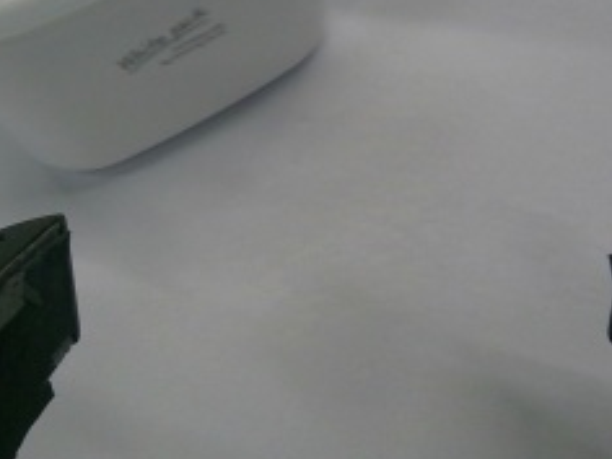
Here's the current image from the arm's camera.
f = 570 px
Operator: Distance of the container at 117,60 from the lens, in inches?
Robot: Its depth is about 5.5 inches.
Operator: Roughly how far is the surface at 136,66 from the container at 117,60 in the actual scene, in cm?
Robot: It's about 0.5 centimetres.
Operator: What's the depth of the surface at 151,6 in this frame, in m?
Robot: It's about 0.134 metres away.
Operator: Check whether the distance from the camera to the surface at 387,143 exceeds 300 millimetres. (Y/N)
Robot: N.
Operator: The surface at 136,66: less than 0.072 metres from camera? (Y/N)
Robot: N.
